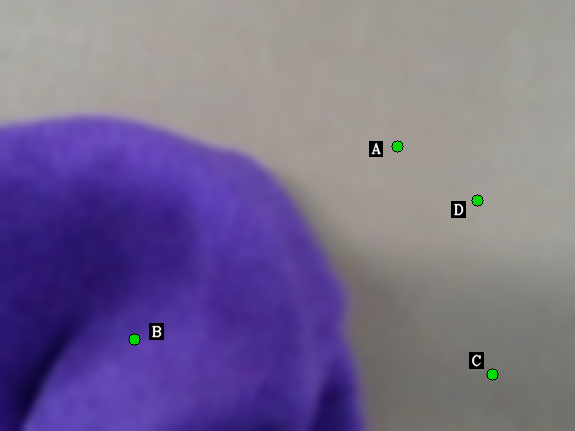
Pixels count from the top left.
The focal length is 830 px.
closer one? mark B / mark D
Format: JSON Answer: {"result": "mark B"}
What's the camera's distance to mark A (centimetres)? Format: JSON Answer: {"result_cm": 15.5}
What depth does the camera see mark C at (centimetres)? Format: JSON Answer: {"result_cm": 15.9}
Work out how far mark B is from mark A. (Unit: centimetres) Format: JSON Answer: {"result_cm": 6.0}
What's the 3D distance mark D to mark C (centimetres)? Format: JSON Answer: {"result_cm": 3.3}
